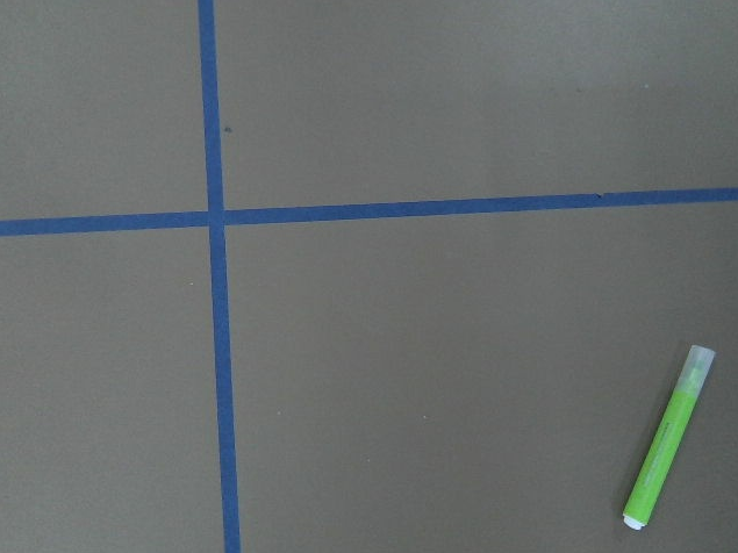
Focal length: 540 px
Is it more than 52 centimetres from the camera to the spot at (710,230)? Write 1 for yes and 0 for no. -> 0
how far is the spot at (508,332) from the spot at (585,215) in real life
Round it. -> About 10 centimetres.
Does the gap between the lens and the spot at (405,501) exceed 18 centimetres? Write 1 for yes and 0 for no. -> 1
Depth estimate for the spot at (585,215), please. Round it. -> About 39 centimetres.
In the actual world, the spot at (114,256) is how far from the spot at (264,107)? Round it. -> About 14 centimetres.
